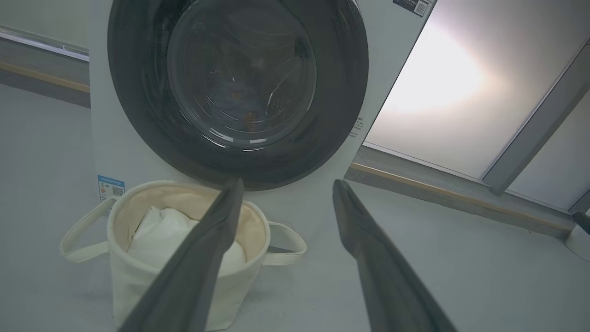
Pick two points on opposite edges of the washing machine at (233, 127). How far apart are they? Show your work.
Real size ≈ 62.1 cm
Edges: (91, 127), (369, 127)
Size in the image = 369 − 91 = 278 px
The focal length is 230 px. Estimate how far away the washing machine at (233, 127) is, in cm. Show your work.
Depth = focal length × real size ÷ size in the image = 230 × 62.1 ÷ 278 = 51.4 cm
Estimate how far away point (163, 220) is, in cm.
54.1
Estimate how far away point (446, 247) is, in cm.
103.8
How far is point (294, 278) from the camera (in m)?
0.653
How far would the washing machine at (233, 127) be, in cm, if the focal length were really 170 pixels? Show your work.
Depth = focal length × real size ÷ size in the image = 170 × 62.1 ÷ 278 = 38.0 cm
